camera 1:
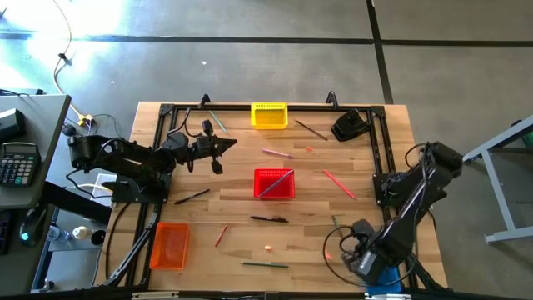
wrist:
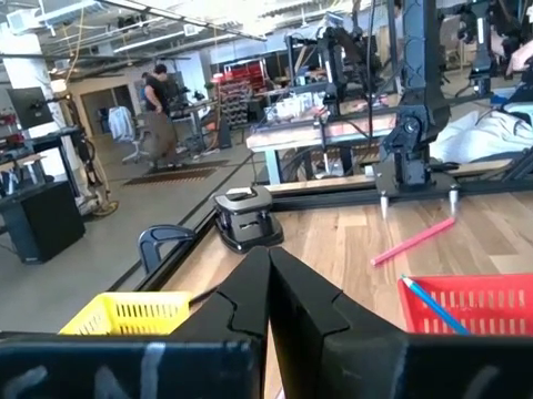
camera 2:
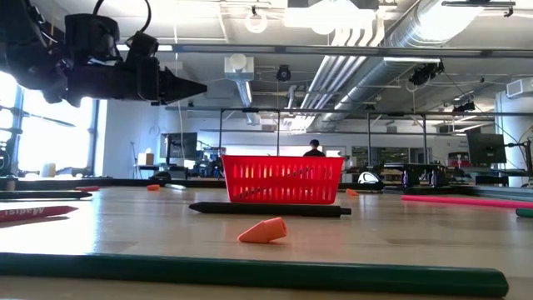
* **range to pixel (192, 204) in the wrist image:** 373 cm
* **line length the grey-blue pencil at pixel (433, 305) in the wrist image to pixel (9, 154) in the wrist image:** 410 cm
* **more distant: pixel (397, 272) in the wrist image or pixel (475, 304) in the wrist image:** pixel (397, 272) in the wrist image
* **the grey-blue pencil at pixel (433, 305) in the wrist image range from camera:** 30 cm
